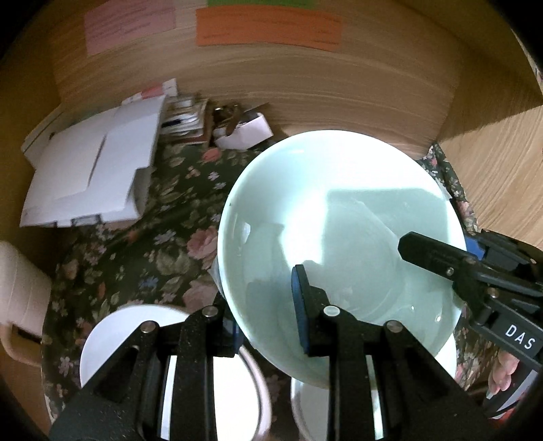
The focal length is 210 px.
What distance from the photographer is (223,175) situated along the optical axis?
0.236 m

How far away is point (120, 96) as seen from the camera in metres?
0.214

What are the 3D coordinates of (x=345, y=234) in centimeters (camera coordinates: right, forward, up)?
(5.1, 13.7, -1.1)

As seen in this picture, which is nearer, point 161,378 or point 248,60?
point 161,378

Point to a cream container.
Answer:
(17,299)

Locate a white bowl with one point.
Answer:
[112, 339]

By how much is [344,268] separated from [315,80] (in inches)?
11.13

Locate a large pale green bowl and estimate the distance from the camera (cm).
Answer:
[339,237], 13.6 cm

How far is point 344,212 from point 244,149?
17.2cm

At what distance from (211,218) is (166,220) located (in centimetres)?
6.3

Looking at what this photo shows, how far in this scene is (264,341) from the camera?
0.242ft

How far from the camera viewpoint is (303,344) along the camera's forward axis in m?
0.069

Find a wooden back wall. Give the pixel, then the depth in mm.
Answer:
(305, 85), 271 mm

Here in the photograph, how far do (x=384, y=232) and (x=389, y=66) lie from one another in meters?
0.310

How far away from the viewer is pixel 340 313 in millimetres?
73

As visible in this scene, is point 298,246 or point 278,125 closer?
point 298,246

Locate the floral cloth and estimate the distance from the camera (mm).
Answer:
(143,258), 216 mm

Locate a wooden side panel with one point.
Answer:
(502, 163)

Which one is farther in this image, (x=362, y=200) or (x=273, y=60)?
(x=273, y=60)

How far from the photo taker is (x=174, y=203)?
0.228m

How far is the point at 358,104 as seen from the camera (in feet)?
0.997

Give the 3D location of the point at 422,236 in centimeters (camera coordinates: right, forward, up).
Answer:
(8.9, 9.8, -1.1)

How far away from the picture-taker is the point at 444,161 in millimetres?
334
